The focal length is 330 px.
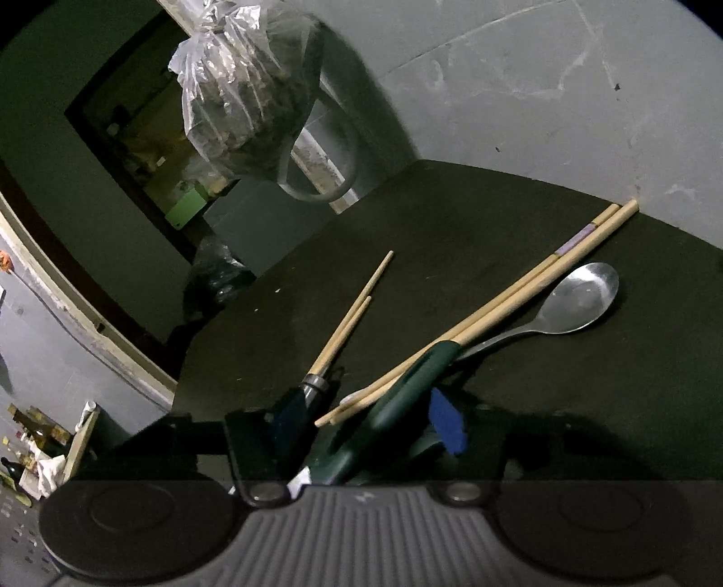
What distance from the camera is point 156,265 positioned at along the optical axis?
1.678m

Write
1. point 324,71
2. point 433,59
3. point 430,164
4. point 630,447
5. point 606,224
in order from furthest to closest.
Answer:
point 324,71, point 430,164, point 433,59, point 606,224, point 630,447

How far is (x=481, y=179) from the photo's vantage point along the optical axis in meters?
0.317

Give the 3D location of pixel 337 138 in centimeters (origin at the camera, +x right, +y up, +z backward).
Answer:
(-5.8, 35.5, -61.3)

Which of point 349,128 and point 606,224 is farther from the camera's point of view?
point 349,128

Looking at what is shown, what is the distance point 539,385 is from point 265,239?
105.1 cm

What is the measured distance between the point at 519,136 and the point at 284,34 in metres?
0.311

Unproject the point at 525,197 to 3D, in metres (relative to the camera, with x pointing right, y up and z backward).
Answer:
(0.135, 0.098, -0.249)

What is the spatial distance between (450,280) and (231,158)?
0.333 metres

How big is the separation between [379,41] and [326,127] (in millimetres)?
332

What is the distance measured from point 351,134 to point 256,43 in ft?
1.037

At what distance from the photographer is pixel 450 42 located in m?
0.204

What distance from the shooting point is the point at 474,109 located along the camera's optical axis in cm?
26.0

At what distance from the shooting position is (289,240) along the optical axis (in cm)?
109.4

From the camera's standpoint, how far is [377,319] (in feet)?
0.832

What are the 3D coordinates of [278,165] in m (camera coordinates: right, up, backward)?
(-0.125, 0.211, -0.435)

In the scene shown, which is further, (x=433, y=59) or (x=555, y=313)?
(x=433, y=59)

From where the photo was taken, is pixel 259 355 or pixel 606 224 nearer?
pixel 606 224

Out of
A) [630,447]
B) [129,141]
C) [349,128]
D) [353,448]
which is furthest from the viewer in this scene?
[129,141]

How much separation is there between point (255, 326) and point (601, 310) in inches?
13.86

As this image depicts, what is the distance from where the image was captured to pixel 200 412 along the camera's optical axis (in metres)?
0.323

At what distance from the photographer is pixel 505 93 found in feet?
0.674

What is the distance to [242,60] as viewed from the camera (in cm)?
30.2
